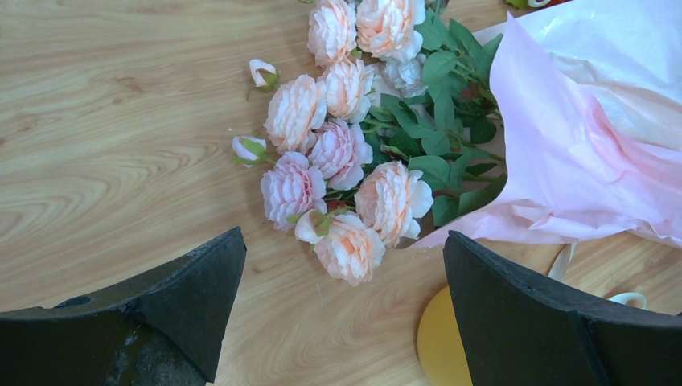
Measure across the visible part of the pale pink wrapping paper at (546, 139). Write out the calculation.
Real span ≈ 20.4 cm
Edges: (546, 54), (546, 243)
Span in the image = 243 - 54 = 189 px
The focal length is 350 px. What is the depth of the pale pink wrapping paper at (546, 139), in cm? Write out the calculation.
Depth = focal length × real span / span in the image = 350 × 20.4 / 189 = 37.8 cm
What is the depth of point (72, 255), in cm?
29.3
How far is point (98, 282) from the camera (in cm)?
29.5
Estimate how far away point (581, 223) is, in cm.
34.3
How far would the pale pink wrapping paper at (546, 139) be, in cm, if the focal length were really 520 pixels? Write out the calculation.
Depth = focal length × real span / span in the image = 520 × 20.4 / 189 = 56.1 cm
